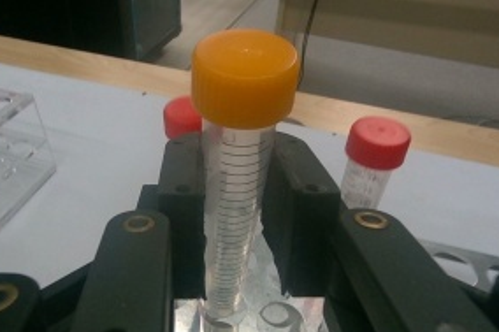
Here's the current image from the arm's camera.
1. the red cap seen at [376, 144], width
My estimate is 0.8 inches.
